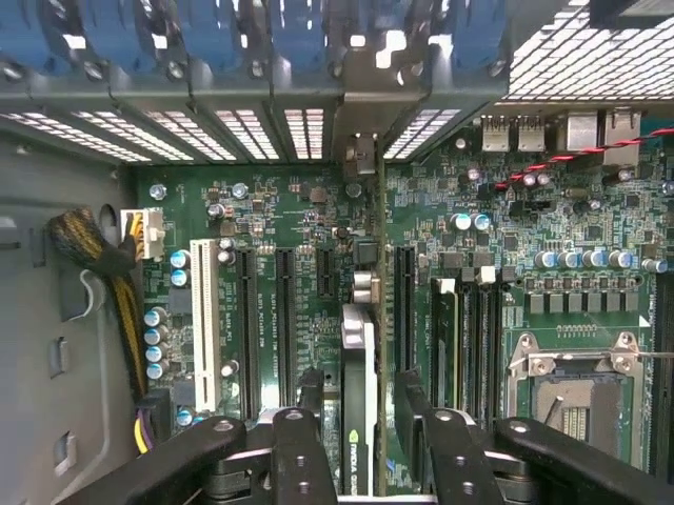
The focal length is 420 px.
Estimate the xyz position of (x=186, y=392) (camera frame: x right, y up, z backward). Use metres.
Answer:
(-0.078, -0.071, -0.215)

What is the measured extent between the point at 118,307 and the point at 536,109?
217 millimetres

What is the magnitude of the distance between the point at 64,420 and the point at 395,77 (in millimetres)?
174

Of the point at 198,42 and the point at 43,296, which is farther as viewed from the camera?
the point at 43,296

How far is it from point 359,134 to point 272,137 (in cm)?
3.3

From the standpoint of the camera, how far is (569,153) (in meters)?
0.196

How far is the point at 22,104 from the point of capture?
0.358ft

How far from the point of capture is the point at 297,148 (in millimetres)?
177

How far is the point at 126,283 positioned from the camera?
0.194 m

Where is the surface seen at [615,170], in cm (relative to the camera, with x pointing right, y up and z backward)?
(14.5, 4.5, -21.2)

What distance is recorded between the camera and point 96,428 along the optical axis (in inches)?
7.23

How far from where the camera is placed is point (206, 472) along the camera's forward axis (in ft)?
0.284

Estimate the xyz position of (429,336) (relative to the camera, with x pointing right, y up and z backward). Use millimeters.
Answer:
(50, -42, -222)

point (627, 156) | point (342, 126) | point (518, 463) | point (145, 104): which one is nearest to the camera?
point (518, 463)

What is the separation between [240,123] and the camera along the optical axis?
13.4 cm

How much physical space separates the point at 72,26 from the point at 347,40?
6.6 cm

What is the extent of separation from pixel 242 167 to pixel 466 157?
116 mm

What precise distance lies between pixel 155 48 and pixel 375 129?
0.072 m

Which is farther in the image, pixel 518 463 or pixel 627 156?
pixel 627 156

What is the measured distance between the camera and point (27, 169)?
0.142 metres

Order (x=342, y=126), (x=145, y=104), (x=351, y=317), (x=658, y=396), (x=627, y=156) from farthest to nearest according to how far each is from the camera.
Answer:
(x=658, y=396), (x=627, y=156), (x=351, y=317), (x=342, y=126), (x=145, y=104)

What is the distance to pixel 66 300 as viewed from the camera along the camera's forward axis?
0.164 metres
